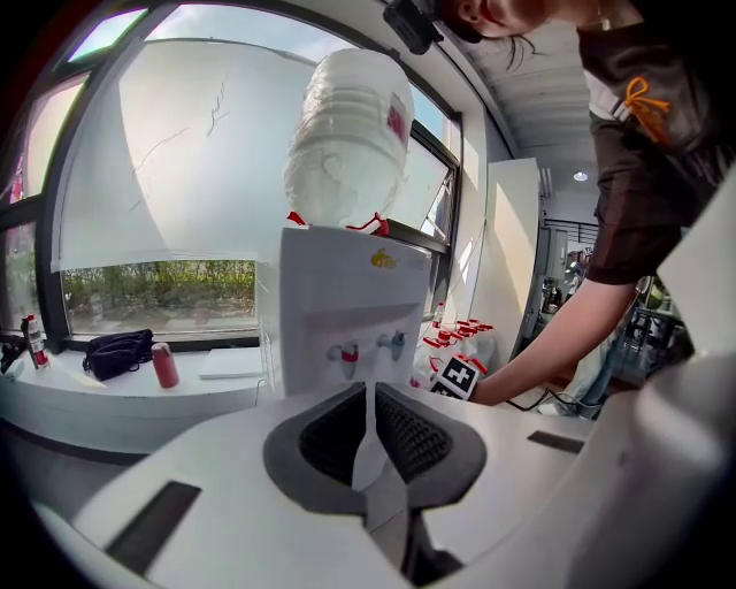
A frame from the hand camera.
Q: Estimate the camera's range to the spot at (x=432, y=326). [centimetres] Just the number.
A: 129.3
Q: Report the depth value at the spot at (x=454, y=209). [centimetres] Just the number.
A: 139.6
Q: In this photo, does the spot at (x=276, y=209) lie less than 200 centimeters from the point the shot was taken from?
A: yes
Q: is the spot at (x=353, y=183) more distant from the lens than the spot at (x=497, y=175)
A: no
Q: For this image, determine the depth of the spot at (x=315, y=144). [centimetres] Just the number.
A: 22.2
